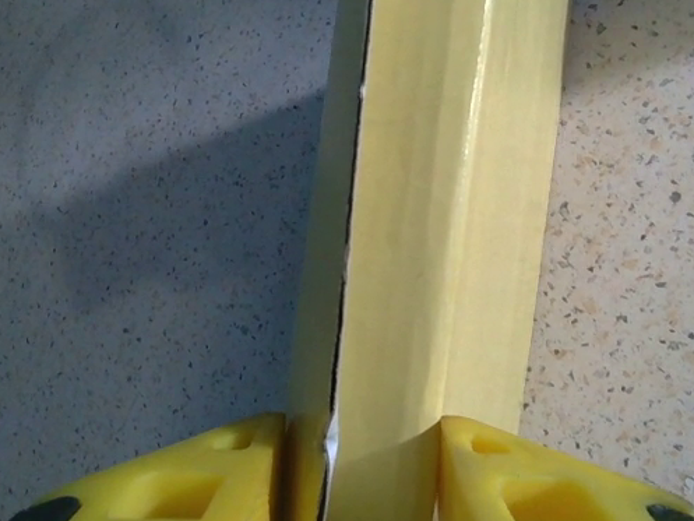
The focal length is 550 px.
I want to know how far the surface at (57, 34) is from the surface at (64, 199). I get 123 mm.
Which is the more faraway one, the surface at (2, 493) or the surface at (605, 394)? The surface at (2, 493) is the farther one.
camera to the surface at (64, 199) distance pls It's roughly 348 mm from the lens.
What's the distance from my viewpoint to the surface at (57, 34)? I'd estimate 374 mm.
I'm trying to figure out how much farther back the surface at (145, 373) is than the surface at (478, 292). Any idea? 198 mm farther.
